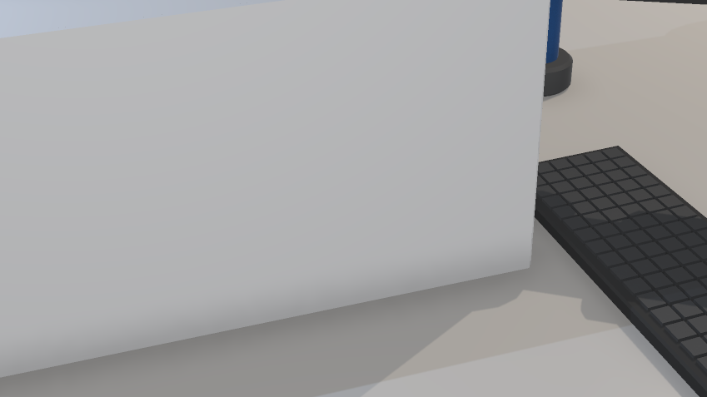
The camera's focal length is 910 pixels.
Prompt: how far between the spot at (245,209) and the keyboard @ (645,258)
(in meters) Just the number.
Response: 0.332

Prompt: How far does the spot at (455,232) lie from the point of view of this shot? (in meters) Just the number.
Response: 0.722

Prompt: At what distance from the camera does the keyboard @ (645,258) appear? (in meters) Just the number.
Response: 0.743

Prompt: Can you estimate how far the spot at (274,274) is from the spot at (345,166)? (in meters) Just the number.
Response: 0.103

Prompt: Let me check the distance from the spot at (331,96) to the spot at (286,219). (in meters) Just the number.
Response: 0.102

